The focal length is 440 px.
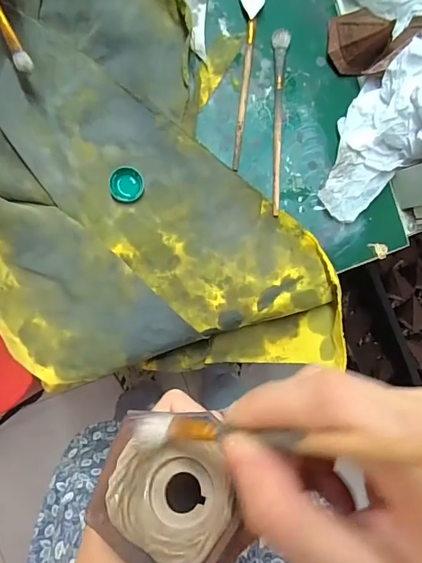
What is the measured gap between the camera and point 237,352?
52.0 centimetres

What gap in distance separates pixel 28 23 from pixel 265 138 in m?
0.241

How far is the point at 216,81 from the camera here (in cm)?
43.3

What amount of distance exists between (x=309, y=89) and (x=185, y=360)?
32.4 centimetres

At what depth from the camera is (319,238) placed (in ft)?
1.522

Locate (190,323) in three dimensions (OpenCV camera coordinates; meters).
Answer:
(-0.021, 0.043, 0.447)

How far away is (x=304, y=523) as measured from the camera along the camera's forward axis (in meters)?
0.128

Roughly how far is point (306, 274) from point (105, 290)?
204 millimetres

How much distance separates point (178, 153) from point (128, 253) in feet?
0.353

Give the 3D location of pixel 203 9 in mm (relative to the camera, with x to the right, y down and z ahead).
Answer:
(-7, -261, 424)

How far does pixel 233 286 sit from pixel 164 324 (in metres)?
0.080

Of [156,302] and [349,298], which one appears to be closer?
[156,302]

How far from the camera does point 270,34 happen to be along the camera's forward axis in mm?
434

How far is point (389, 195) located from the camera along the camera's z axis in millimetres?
465

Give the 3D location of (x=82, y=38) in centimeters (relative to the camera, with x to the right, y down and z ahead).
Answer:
(-12.0, -22.6, 41.0)

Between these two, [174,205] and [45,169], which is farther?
[174,205]

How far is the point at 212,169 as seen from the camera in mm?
431

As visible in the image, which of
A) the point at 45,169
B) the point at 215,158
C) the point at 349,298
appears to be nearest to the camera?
the point at 45,169

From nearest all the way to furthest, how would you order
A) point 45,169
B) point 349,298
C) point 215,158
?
point 45,169
point 215,158
point 349,298

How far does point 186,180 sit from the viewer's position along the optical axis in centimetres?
43.1

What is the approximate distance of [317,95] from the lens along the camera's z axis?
17.76 inches

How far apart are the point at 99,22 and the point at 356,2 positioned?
25.6 centimetres

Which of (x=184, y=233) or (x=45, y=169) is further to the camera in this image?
(x=184, y=233)
